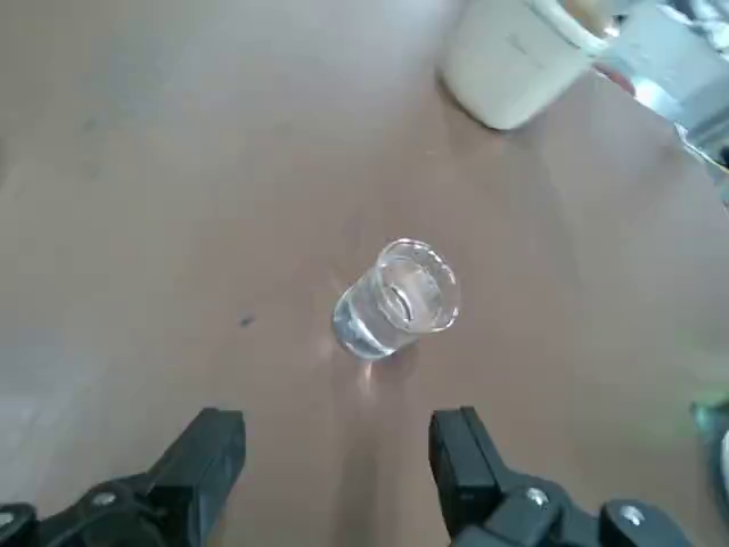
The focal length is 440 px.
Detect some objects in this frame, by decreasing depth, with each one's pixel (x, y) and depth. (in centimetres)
white cup: [506, 62]; 43.8 cm
clear shot glass: [410, 292]; 27.0 cm

